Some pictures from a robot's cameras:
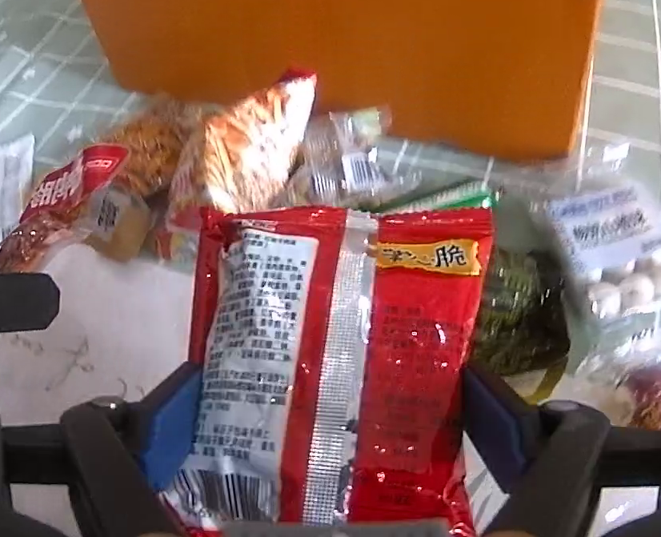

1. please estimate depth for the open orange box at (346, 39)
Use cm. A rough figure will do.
27 cm
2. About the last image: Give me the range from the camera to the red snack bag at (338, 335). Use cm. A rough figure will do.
13 cm
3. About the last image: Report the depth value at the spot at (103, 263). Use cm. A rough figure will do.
29 cm
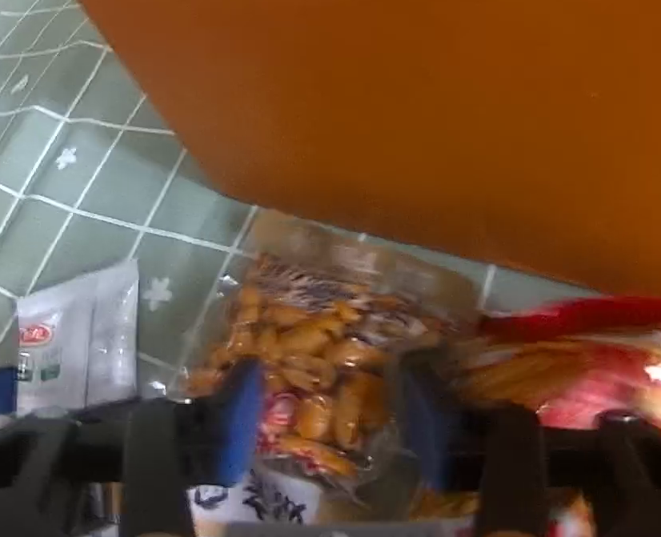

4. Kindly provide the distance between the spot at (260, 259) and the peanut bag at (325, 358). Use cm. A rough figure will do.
5 cm
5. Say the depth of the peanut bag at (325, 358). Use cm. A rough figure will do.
17 cm
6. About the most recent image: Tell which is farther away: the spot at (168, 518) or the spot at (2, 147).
The spot at (2, 147)
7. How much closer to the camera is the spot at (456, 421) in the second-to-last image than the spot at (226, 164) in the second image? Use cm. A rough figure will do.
8 cm
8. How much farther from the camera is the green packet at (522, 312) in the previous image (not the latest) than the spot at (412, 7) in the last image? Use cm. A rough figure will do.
12 cm
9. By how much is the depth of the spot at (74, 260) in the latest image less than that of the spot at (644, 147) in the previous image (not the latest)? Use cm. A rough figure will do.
5 cm
